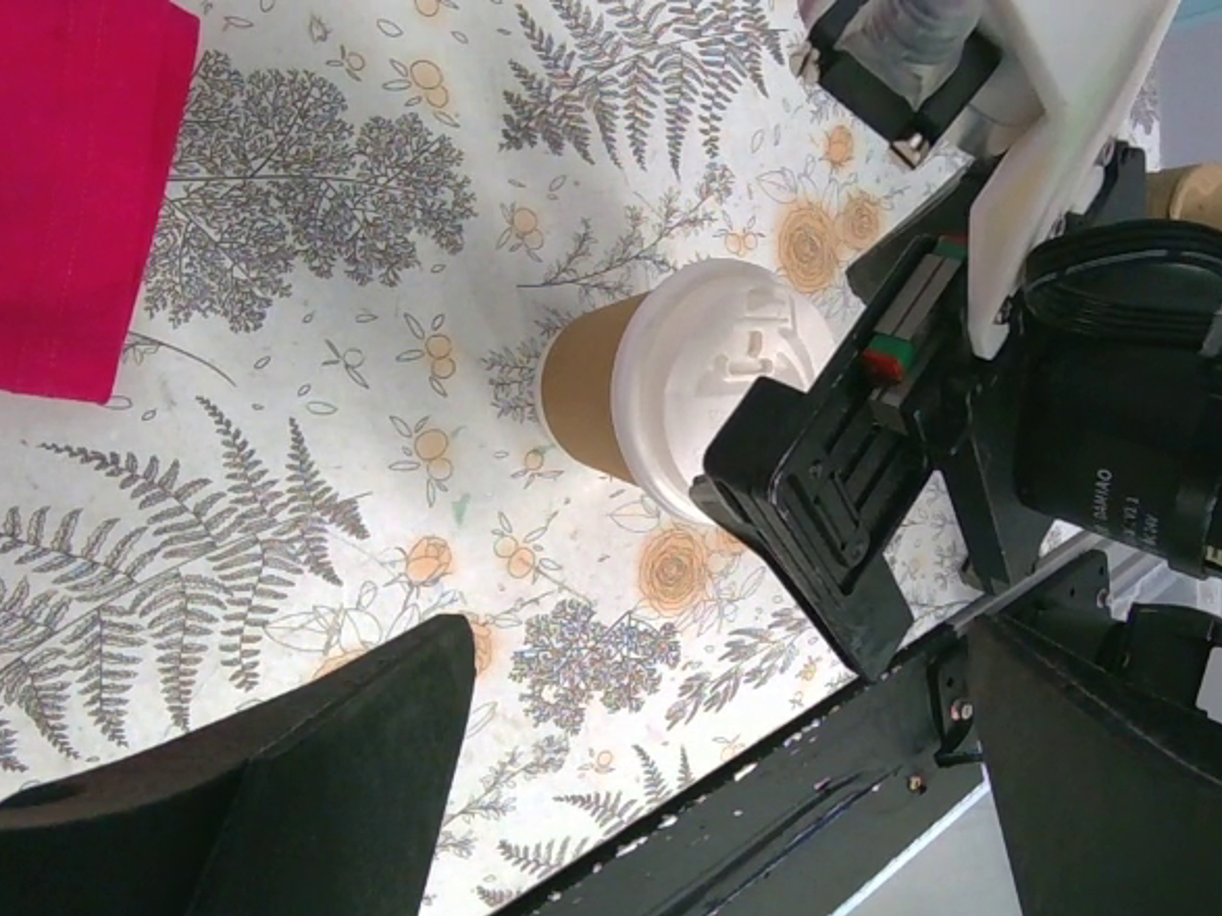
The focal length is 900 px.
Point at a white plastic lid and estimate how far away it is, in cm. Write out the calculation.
Pixel: (723, 327)
Opposite edges: (630, 470), (776, 277)
Span in pixels = √((776 − 630)² + (470 − 277)²) = 242 px
True span ≈ 8.1 cm
Depth = focal length × true span ÷ span in pixels = 900 × 8.1 ÷ 242 = 30.1 cm
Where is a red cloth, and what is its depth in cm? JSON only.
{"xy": [17, 94], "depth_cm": 24.0}
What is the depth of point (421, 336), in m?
0.329
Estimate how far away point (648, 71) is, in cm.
37.6
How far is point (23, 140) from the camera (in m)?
0.242
